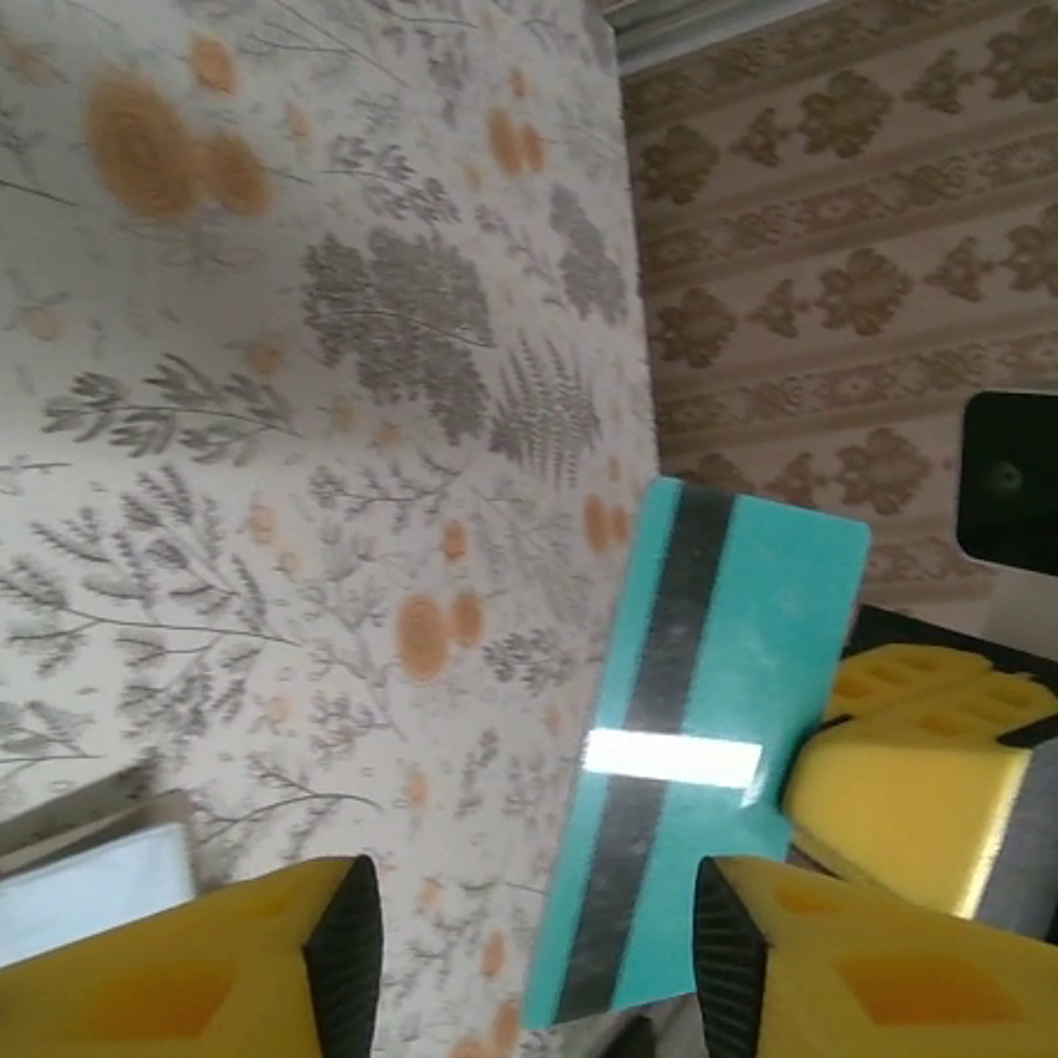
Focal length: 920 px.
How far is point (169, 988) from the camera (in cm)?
7.1
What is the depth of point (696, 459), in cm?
77.4
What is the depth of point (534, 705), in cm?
50.4
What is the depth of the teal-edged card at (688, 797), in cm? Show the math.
True size ≈ 8.3 cm
Edge pixels: (638, 1005), (762, 500)
Size in the image = √((762 - 638)² + (1005 - 500)²) = 520 px
Distance = focal length · true size / size in the image = 920 · 8.3 / 520 = 14.7 cm
